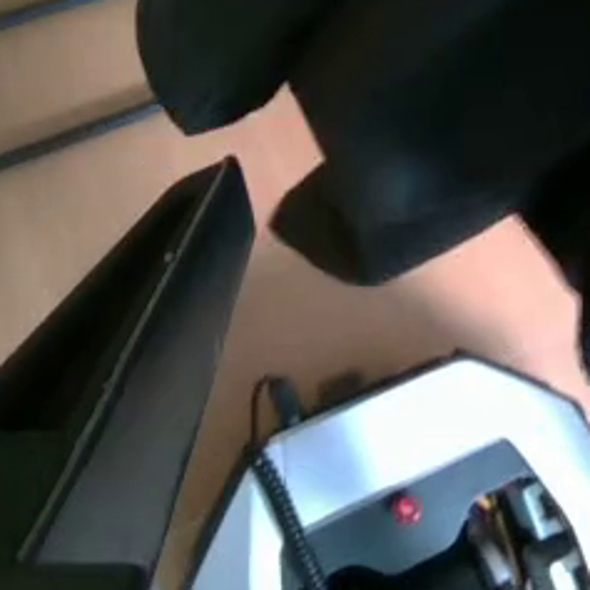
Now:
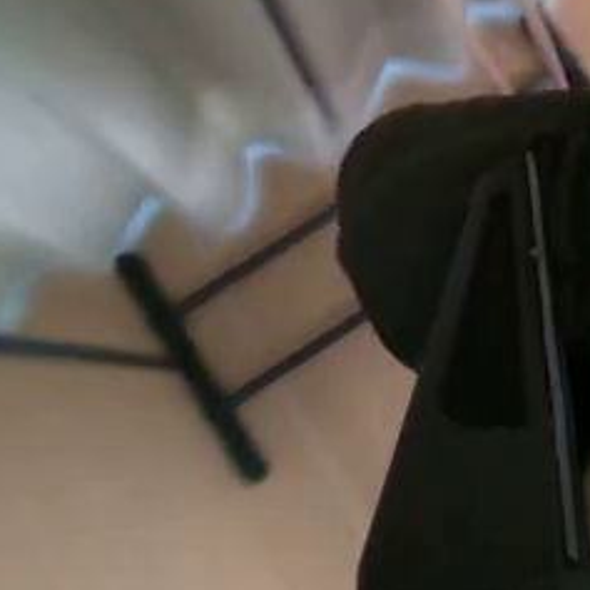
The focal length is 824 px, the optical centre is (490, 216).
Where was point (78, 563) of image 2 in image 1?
out of view
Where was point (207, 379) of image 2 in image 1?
out of view
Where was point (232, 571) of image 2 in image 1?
out of view
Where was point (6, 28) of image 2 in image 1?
out of view
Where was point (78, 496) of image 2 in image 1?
out of view
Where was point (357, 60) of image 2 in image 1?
out of view
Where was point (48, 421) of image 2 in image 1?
out of view
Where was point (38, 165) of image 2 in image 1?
out of view
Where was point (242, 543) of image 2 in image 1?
out of view
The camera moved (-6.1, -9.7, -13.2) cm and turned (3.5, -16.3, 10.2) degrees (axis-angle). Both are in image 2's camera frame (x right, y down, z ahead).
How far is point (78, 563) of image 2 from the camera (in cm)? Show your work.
Match in image 1: out of view, so can't triangulate
Depth ≈ 120.0 cm
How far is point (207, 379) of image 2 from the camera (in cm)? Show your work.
Match in image 1: out of view, so can't triangulate
Depth ≈ 124.7 cm
